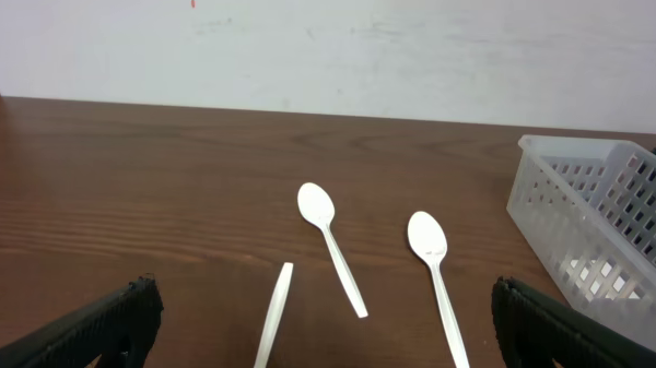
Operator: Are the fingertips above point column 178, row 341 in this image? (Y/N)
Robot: Y.
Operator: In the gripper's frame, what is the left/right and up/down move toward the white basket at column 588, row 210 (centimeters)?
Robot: Shift 20.5 cm right and 7.3 cm down.
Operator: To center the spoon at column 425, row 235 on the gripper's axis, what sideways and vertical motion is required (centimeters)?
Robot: Go 10.3 cm right and 14.1 cm down.
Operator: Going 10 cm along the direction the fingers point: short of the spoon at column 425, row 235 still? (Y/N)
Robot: Y
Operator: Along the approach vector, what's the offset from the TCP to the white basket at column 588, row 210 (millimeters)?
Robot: 160 mm more.
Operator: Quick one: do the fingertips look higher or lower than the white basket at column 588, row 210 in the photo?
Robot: In the photo, the fingertips appear lower than the white basket at column 588, row 210.
